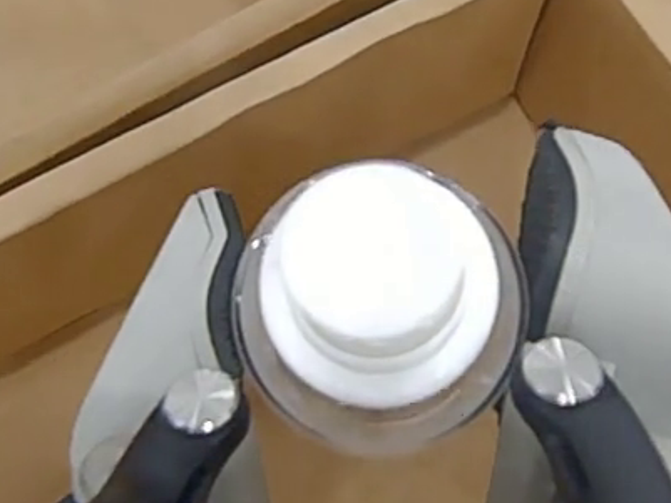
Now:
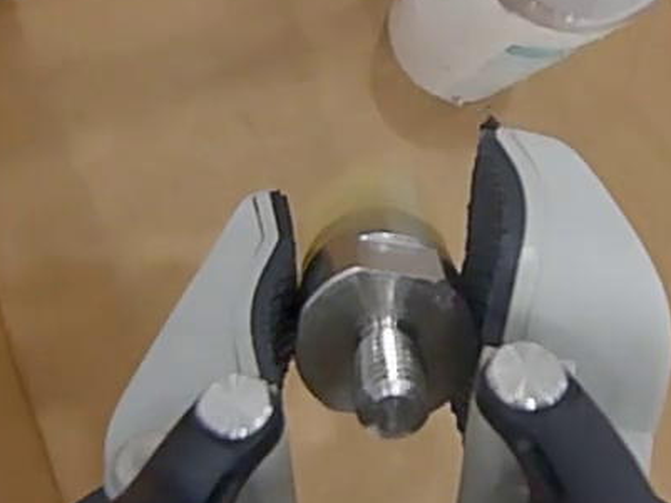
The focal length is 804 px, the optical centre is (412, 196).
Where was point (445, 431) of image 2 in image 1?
out of view
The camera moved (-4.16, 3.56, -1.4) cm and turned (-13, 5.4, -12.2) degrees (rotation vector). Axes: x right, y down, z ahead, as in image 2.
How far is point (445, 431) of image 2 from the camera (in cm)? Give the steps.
Match in image 1: out of view, so can't triangulate
Depth by eye ≈ 21.9 cm
